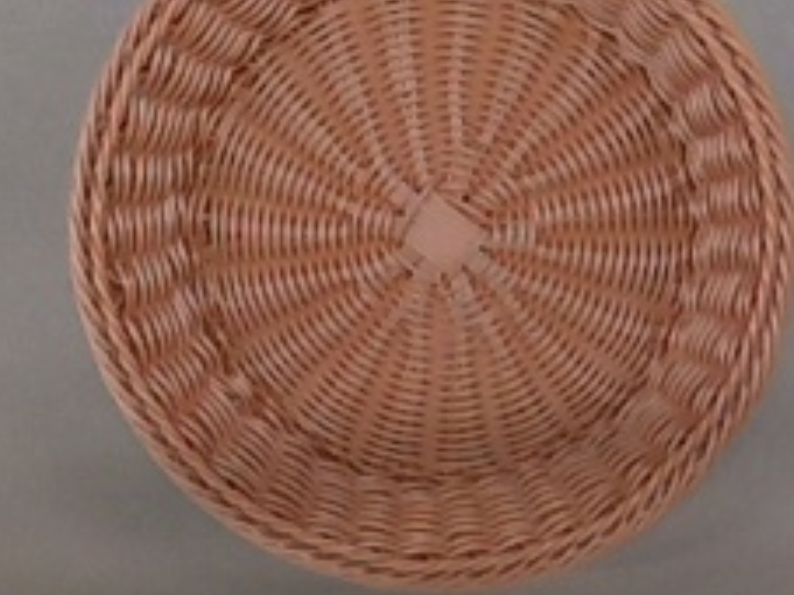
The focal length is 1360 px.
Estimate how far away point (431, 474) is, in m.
0.607
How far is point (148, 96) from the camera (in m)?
0.550
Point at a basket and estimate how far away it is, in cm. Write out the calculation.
Position in the image: (431, 208)
Endpoints: (71, 224), (792, 224)
Size in pixels = 792 − 71 = 721 px
Physical size ≈ 29.1 cm
Depth = focal length × physical size ÷ size in pixels = 1360 × 29.1 ÷ 721 = 54.9 cm
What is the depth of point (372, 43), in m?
0.574
